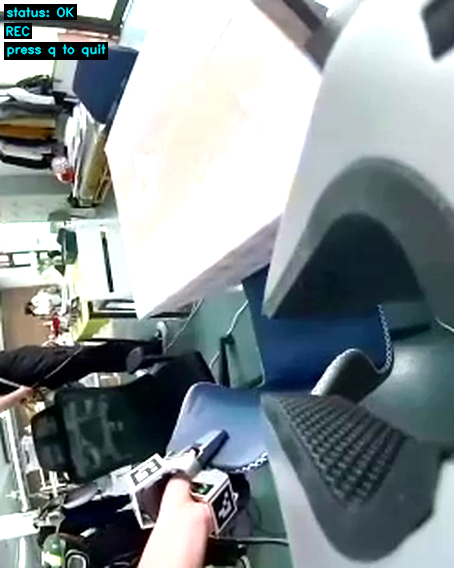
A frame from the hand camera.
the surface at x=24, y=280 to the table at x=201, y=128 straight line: 5.6 m.
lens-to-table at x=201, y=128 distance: 0.5 m.
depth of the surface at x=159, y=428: 1.3 m.
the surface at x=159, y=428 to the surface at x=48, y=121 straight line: 3.8 m.
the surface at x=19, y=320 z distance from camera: 4.3 m.
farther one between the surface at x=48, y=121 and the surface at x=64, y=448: The surface at x=48, y=121.
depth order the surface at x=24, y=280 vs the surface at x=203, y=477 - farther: The surface at x=24, y=280.
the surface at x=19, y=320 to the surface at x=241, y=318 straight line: 4.9 m.
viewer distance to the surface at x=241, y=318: 1.6 m.
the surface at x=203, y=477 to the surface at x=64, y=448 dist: 1.2 m.
